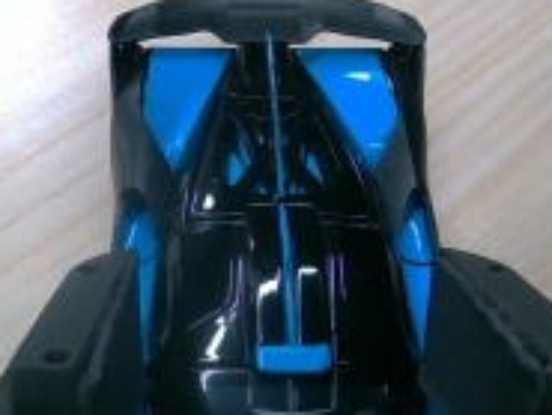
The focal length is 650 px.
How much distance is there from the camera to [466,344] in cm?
8.2

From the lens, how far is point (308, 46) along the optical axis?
0.136 m

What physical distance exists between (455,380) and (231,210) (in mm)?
40

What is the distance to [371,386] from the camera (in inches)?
3.53

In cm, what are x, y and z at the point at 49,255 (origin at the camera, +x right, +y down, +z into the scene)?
(-5.2, 1.1, 14.3)

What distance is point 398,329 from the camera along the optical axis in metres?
0.095

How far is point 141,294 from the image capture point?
0.098 meters

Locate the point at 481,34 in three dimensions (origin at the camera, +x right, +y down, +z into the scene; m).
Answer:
(0.060, -0.051, 0.201)

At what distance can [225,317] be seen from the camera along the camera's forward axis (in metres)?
0.090

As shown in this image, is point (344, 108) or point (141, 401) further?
point (344, 108)

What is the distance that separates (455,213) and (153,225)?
8.5cm

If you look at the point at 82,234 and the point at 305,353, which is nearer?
the point at 305,353

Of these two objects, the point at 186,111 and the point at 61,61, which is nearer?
the point at 186,111

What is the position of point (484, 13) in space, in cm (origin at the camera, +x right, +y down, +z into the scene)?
(6.3, -5.9, 20.8)

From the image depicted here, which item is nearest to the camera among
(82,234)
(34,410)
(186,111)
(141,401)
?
(34,410)

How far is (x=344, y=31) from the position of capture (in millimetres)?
134

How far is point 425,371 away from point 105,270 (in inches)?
1.88

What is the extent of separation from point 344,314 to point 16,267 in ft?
0.273

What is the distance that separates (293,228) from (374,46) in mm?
55

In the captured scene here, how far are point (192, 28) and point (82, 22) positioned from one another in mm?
74

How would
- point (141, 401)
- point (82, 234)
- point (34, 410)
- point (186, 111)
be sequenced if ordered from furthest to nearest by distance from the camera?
1. point (82, 234)
2. point (186, 111)
3. point (141, 401)
4. point (34, 410)

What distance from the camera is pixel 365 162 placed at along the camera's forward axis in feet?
0.377

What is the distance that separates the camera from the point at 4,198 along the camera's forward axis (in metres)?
0.151
